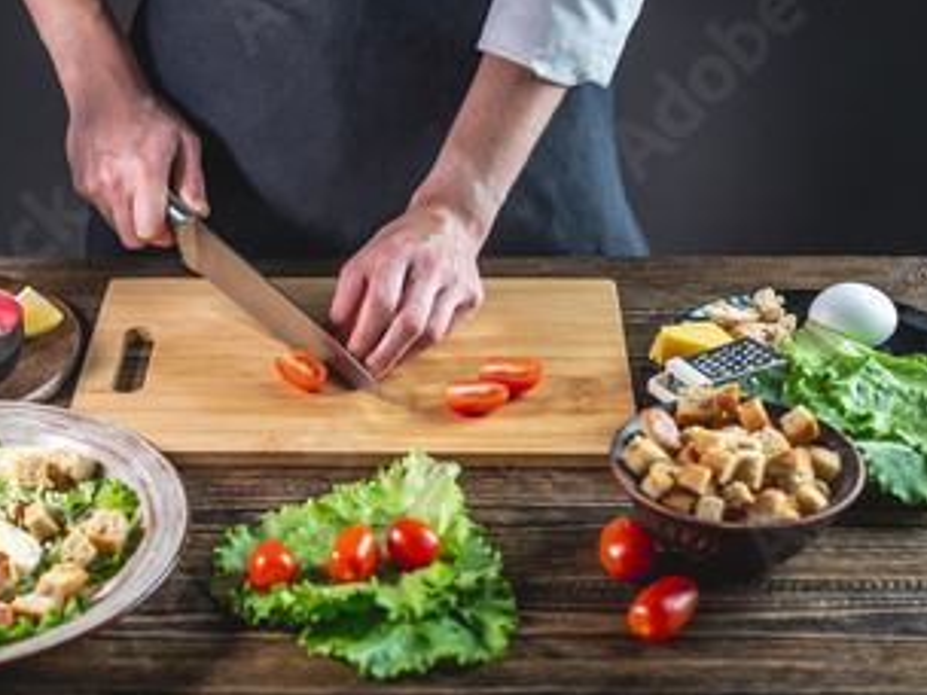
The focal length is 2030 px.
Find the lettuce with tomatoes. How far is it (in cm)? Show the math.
Position in the image: (388, 595)
Opposite edges: (218, 556), (510, 592)
Span in pixels = sqrt((510 - 218)^2 + (592 - 556)^2) = 294 px
Real span: about 17.6 cm
Depth = focal length * real span / span in pixels = 2030 * 17.6 / 294 = 121.5 cm
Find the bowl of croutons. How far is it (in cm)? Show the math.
Position in the image: (736, 477)
Opposite edges: (614, 461), (858, 492)
Span in pixels = sqrt((858 - 614)^2 + (492 - 461)^2) = 246 px
Real span: about 15.0 cm
Depth = focal length * real span / span in pixels = 2030 * 15.0 / 246 = 123.8 cm
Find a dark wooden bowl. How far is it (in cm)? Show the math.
Position in the image: (730, 534)
Opposite edges: (638, 519), (861, 492)
Span in pixels = sqrt((861 - 638)^2 + (519 - 492)^2) = 225 px
Real span: about 13.6 cm
Depth = focal length * real span / span in pixels = 2030 * 13.6 / 225 = 122.7 cm
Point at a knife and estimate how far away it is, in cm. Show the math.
Position in the image: (260, 297)
Opposite edges: (169, 217), (385, 397)
Span in pixels = sqrt((385 - 169)^2 + (397 - 217)^2) = 281 px
Real span: about 21.2 cm
Depth = focal length * real span / span in pixels = 2030 * 21.2 / 281 = 153.2 cm
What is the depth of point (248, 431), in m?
1.429
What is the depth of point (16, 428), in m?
1.394
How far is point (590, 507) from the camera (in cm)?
134.2
